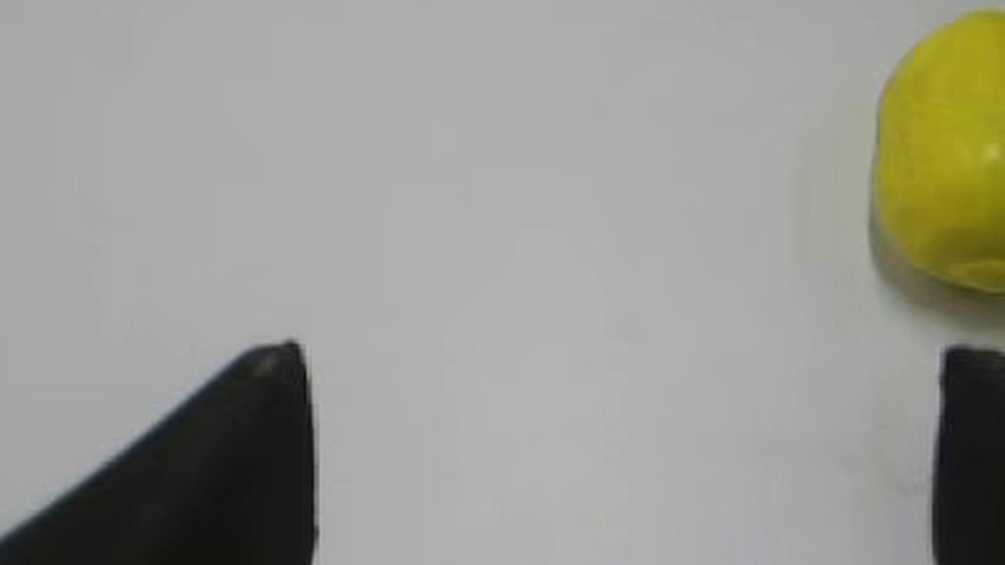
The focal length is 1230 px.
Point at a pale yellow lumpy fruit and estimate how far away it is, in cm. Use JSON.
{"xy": [988, 151], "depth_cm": 34.6}
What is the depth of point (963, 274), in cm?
36.1
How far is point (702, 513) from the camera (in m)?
0.347
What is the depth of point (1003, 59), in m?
0.360
